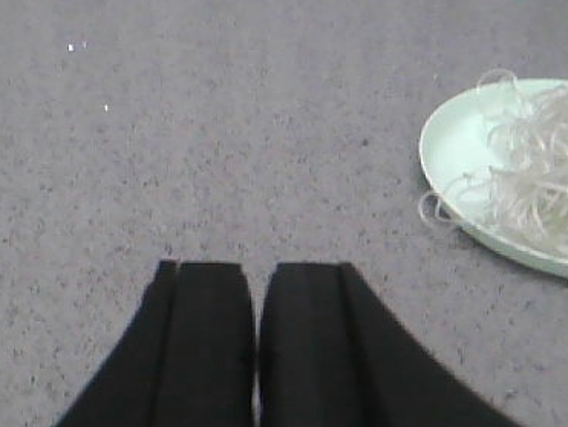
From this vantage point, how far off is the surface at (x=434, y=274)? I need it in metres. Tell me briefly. That's 0.412 metres.
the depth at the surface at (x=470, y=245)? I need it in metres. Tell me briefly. Close to 0.428 metres.
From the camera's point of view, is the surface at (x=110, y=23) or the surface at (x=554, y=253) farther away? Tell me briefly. Farther: the surface at (x=110, y=23)
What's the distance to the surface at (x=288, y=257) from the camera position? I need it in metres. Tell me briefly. Somewhere near 0.424 metres.
